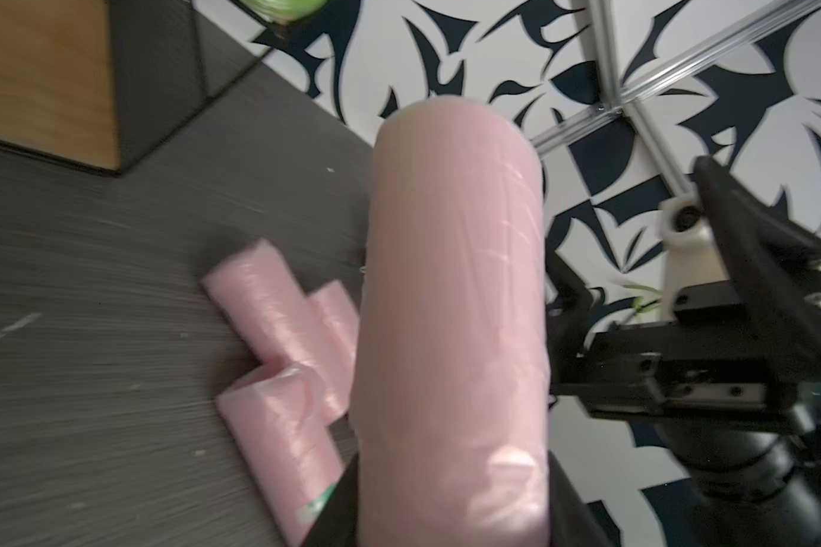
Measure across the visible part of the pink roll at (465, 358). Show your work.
Physical size ≈ 3.9 cm
Endpoints: (357, 360), (546, 357)
Apparent size = √((546 - 357)² + (360 - 357)²) = 189 px
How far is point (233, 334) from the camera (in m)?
0.300
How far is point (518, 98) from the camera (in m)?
0.787
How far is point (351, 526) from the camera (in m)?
0.075
